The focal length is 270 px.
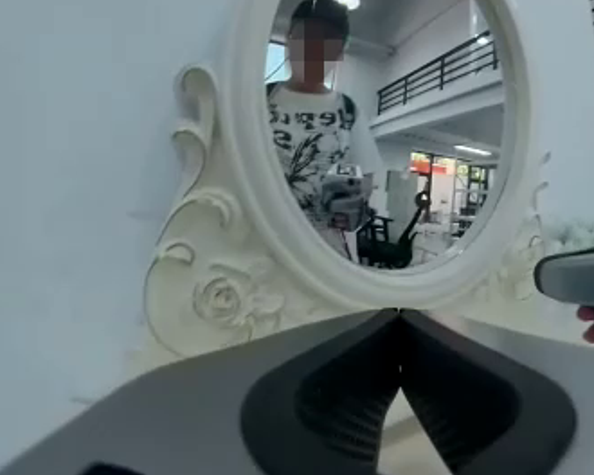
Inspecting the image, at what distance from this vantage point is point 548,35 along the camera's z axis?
32.9 cm

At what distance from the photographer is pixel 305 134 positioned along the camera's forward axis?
0.32 meters

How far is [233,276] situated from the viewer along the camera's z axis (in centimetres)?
29.8

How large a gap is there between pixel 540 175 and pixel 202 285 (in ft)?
1.92

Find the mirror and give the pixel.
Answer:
[386,107]

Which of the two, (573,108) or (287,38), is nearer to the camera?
(287,38)

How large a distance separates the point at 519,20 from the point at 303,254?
572mm

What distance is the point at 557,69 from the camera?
0.36 meters

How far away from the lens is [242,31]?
0.805ft

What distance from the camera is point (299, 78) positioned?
0.30 metres

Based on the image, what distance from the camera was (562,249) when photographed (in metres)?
0.39

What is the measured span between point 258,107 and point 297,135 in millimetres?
64

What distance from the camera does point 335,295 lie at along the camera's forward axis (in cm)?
32.8

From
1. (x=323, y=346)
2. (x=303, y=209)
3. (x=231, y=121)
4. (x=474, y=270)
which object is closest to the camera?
(x=323, y=346)

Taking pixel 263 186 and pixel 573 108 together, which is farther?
pixel 573 108

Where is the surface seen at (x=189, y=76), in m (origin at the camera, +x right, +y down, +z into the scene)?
(-0.116, -0.150, 0.250)

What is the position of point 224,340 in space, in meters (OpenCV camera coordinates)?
(-0.085, 0.116, 0.324)

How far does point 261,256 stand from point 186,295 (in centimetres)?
9.0
